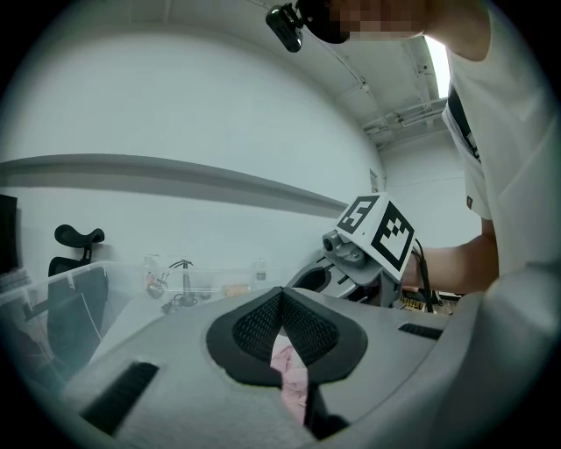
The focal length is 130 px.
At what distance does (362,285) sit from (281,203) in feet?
3.230

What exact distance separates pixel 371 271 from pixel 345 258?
3.2 centimetres

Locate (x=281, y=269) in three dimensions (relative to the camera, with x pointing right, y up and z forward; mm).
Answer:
(16, -384, 1046)

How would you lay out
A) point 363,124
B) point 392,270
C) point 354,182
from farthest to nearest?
point 363,124 > point 354,182 > point 392,270

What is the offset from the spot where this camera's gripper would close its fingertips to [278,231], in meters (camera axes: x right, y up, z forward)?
(-0.020, -0.019, 0.928)

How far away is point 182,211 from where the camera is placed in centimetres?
68.6

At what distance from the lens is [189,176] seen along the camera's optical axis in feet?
2.309

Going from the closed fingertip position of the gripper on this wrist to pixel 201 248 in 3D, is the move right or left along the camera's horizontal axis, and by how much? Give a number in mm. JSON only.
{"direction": "left", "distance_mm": 491}

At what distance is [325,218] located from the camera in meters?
1.342

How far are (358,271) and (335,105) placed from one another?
2148 mm

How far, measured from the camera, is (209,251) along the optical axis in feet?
2.511

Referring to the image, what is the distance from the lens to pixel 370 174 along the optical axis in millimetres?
1711

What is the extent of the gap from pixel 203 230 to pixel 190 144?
1.650ft

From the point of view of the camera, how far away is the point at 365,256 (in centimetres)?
11.9

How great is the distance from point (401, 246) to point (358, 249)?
45mm

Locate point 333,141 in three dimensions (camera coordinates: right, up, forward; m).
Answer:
(0.577, 0.876, 1.237)

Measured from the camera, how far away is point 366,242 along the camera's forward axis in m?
0.101

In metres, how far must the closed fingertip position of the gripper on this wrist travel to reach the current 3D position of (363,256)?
0.079

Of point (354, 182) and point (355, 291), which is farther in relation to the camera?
point (354, 182)

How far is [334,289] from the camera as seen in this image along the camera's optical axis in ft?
0.399

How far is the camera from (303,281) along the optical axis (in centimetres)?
18.6

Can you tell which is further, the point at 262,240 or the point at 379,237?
the point at 262,240

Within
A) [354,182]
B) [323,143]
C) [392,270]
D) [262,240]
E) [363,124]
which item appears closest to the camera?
[392,270]

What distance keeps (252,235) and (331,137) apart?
4.275 feet

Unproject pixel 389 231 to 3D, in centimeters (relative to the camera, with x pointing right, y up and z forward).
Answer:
(10.4, -0.8, 10.4)

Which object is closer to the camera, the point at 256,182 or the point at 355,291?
the point at 355,291

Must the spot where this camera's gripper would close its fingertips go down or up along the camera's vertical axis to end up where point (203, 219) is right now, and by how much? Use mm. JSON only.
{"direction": "up", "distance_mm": 73}
